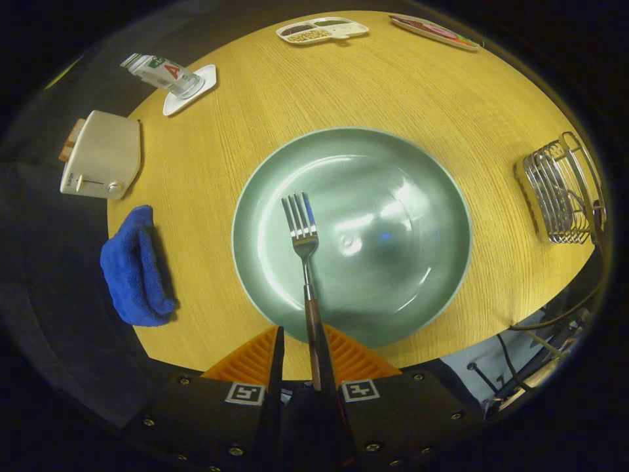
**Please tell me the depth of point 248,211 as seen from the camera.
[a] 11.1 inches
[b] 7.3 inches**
b

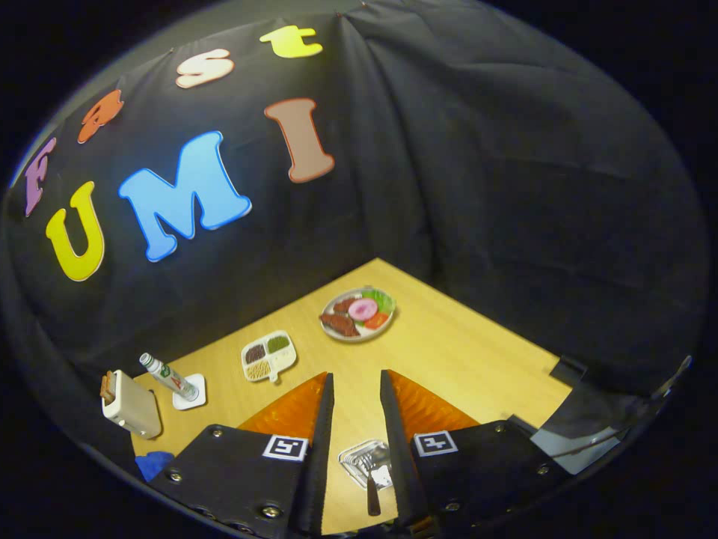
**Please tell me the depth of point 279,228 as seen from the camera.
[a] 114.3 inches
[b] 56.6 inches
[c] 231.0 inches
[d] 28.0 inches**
d

